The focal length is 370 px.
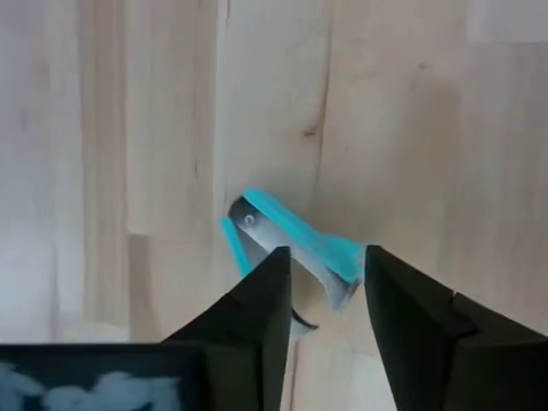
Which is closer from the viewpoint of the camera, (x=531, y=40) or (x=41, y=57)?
(x=531, y=40)

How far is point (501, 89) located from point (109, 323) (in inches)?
7.89

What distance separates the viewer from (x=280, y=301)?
0.08m

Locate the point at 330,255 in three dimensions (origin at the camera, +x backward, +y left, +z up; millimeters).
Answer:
(-124, -19, -17)

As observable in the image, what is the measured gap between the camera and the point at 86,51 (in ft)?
0.57

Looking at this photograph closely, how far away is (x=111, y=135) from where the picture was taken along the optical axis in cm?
17.4

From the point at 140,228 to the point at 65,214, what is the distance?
0.05 meters

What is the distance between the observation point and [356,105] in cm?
13.2

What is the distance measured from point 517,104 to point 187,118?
12.3 centimetres

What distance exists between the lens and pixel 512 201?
0.387 ft

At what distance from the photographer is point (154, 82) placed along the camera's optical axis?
162mm

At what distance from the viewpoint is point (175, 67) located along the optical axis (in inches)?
6.18

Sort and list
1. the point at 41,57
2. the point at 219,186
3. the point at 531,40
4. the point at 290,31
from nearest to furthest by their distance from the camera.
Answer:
the point at 531,40
the point at 290,31
the point at 219,186
the point at 41,57

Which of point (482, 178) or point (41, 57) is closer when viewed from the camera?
point (482, 178)

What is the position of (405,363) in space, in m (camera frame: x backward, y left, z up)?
(-0.075, -0.027, -0.033)

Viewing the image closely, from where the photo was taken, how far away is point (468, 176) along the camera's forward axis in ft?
0.40

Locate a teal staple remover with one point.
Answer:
(293, 242)

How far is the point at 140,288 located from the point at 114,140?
0.229ft
